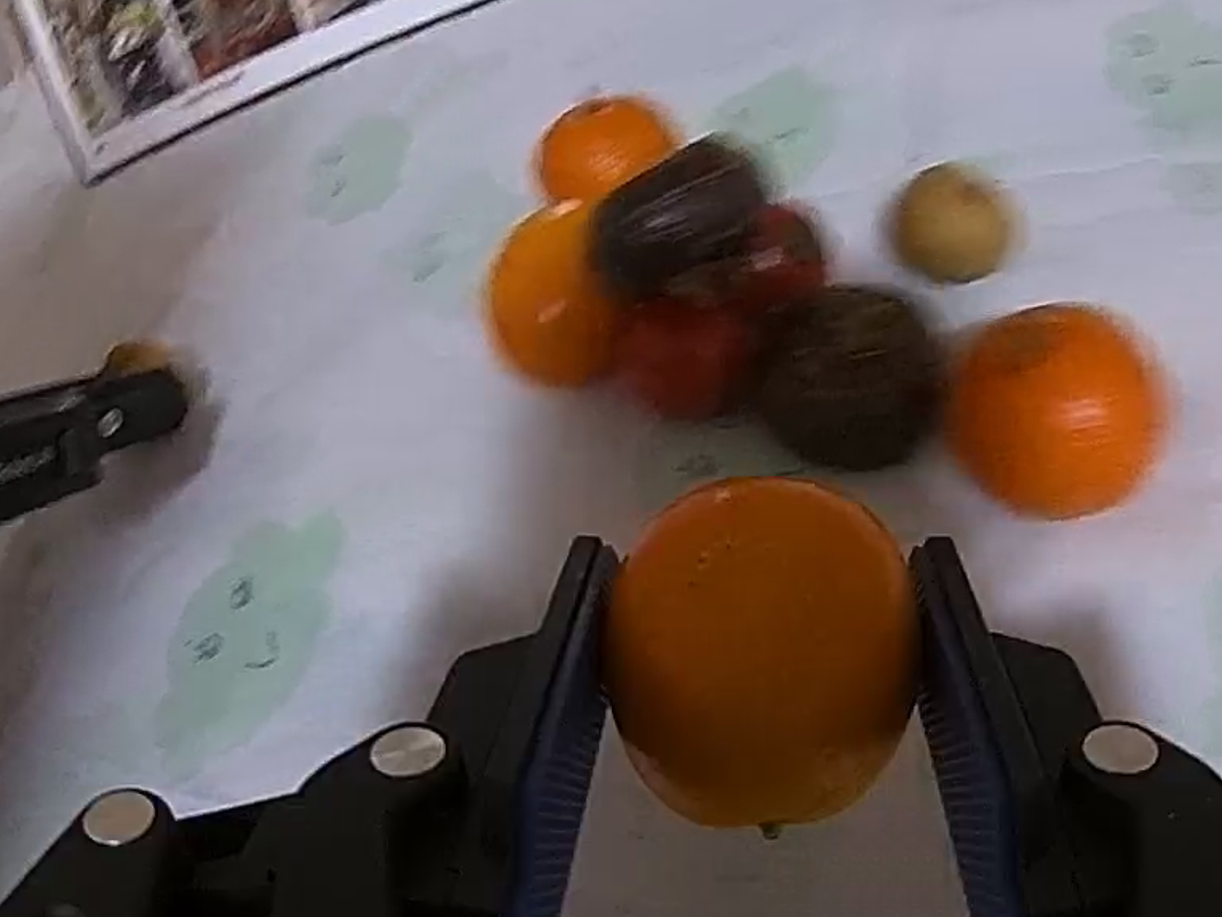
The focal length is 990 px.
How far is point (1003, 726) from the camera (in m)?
0.081
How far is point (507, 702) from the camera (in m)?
0.087
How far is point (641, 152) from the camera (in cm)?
25.0
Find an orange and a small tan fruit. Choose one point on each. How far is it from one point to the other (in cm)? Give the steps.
Orange: pixel (759, 666), depth ≈ 9.8 cm
Small tan fruit: pixel (951, 222), depth ≈ 21.1 cm
Offset in the image plane ≈ 7.1 cm
Depth offset = 21.1 − 9.8 = 11.3 cm
Straight-line distance = √(offset in the image plane² + depth offset²) = √(7.1² + 11.3²) = 13.3 cm
